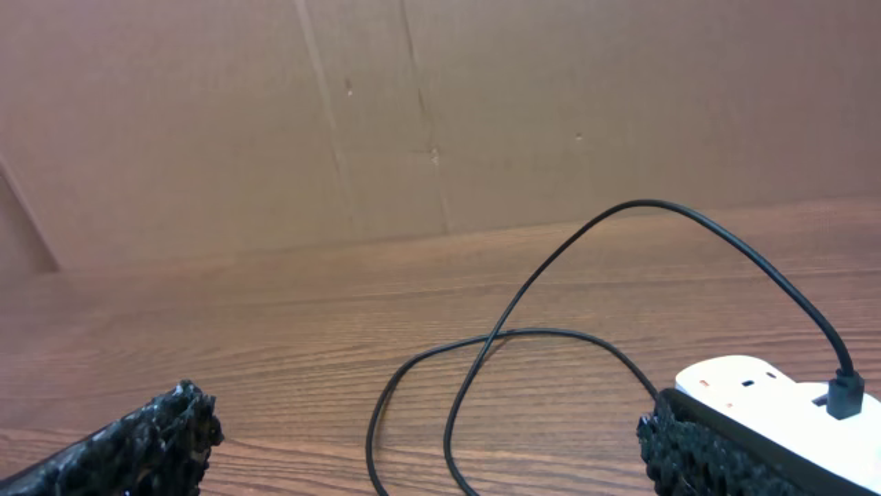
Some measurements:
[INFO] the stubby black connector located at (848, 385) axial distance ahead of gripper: 10.1cm.
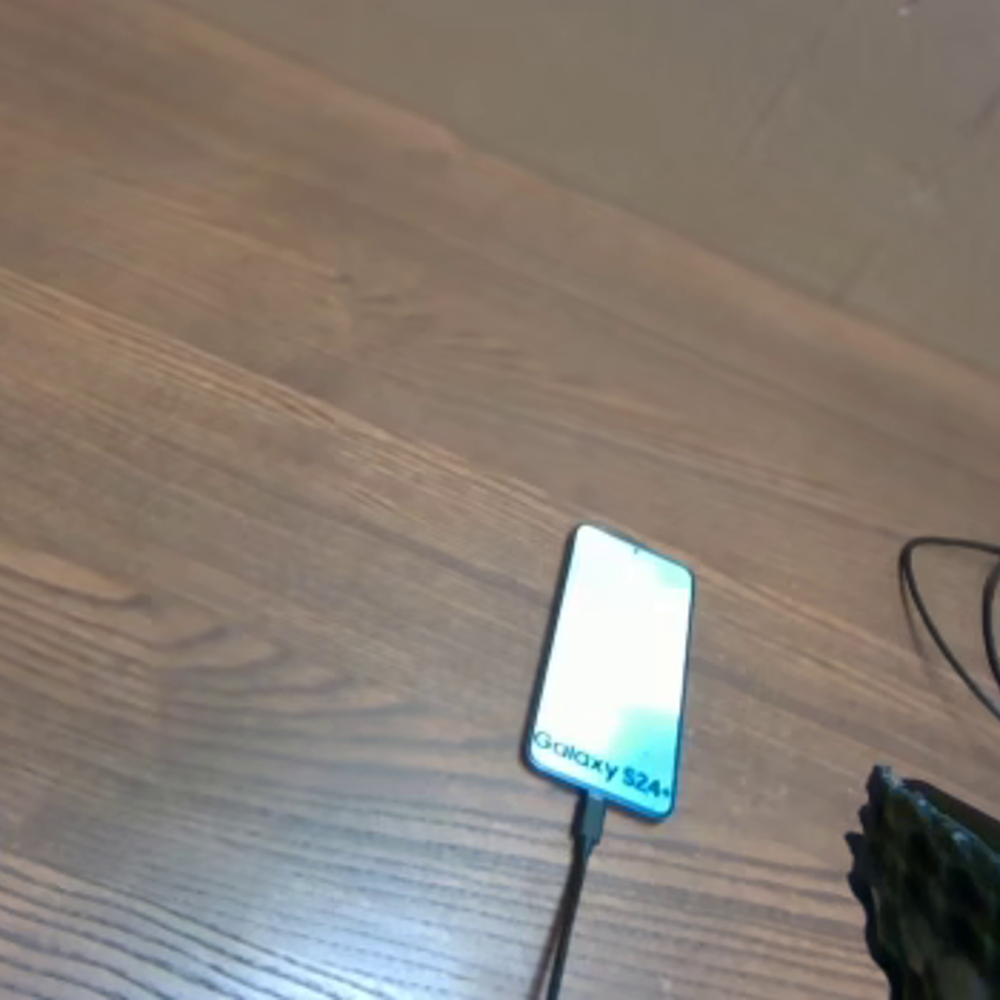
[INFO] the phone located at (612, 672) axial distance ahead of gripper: 31.1cm.
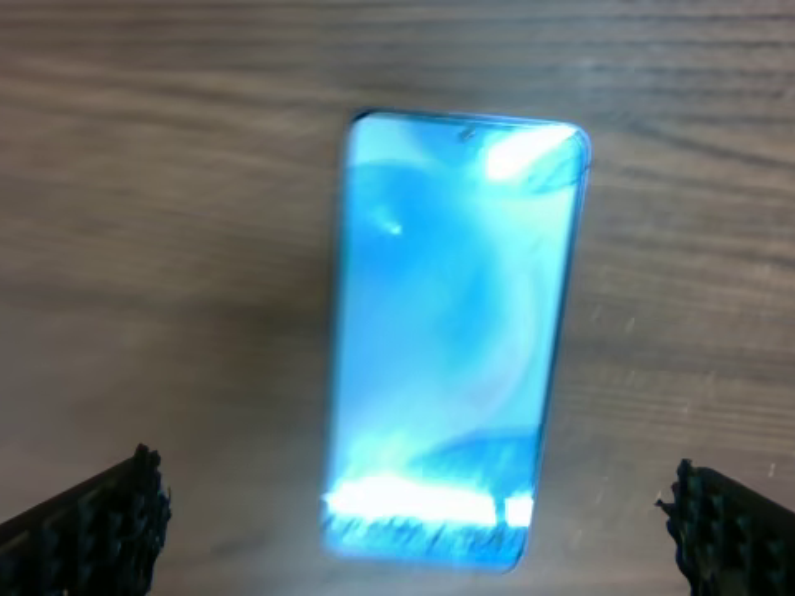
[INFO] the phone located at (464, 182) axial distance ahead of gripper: 9.4cm.
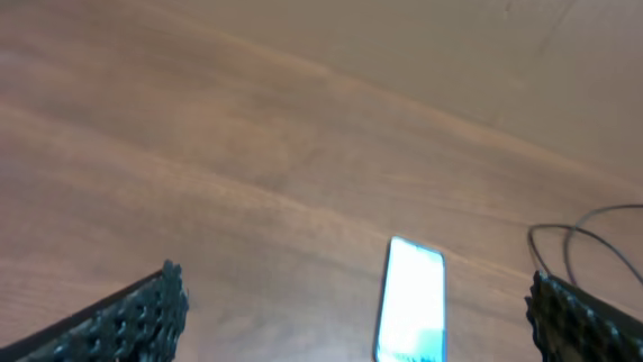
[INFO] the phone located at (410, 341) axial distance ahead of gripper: 18.9cm.
